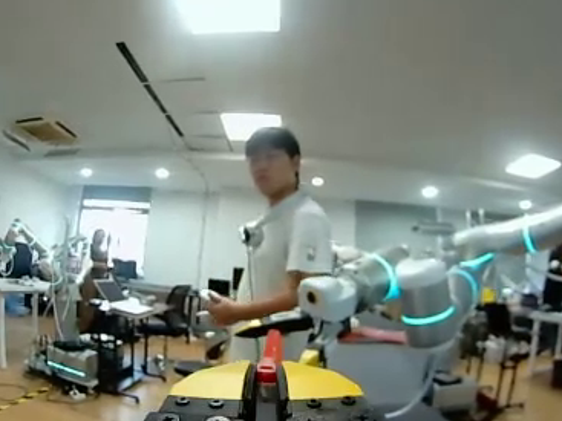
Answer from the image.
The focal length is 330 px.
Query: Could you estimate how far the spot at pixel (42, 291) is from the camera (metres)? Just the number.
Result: 2.35
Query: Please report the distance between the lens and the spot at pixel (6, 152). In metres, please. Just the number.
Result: 3.56
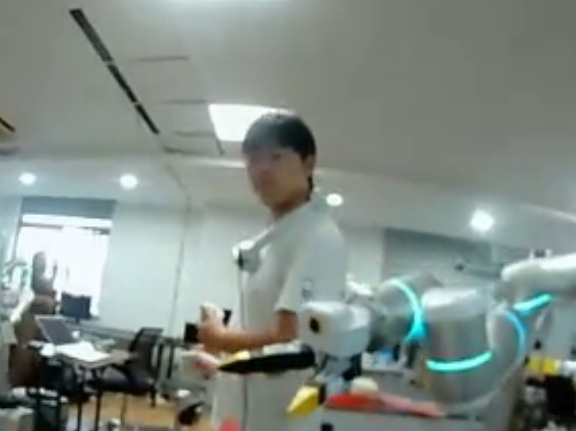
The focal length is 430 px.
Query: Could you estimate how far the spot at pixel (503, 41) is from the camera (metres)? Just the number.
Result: 2.14
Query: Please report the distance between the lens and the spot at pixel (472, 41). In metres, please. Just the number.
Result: 2.21
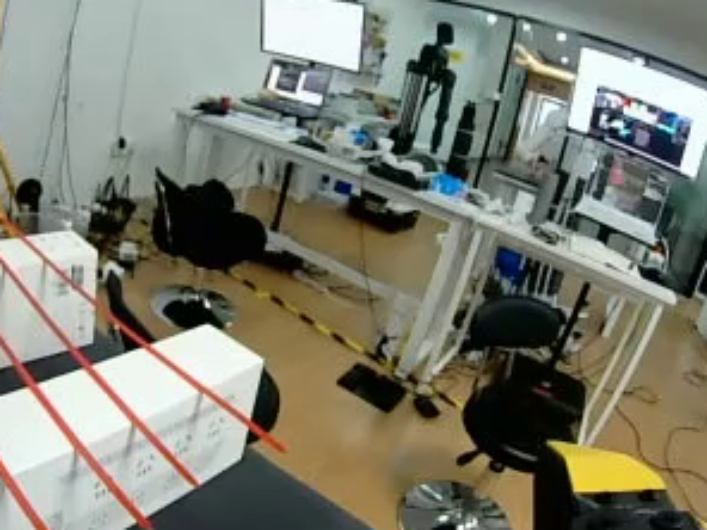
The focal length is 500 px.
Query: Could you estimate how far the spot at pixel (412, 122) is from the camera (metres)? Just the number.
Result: 3.91
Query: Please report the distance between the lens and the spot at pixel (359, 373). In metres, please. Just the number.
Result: 1.98
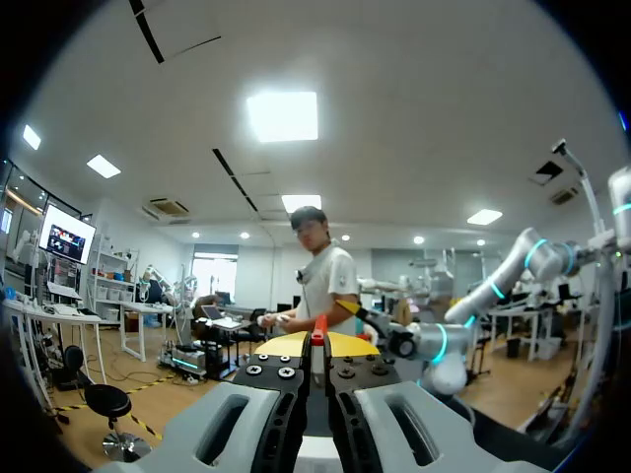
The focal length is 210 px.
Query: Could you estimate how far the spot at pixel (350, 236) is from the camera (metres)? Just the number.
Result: 4.66
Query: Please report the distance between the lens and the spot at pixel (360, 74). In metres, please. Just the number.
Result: 1.19
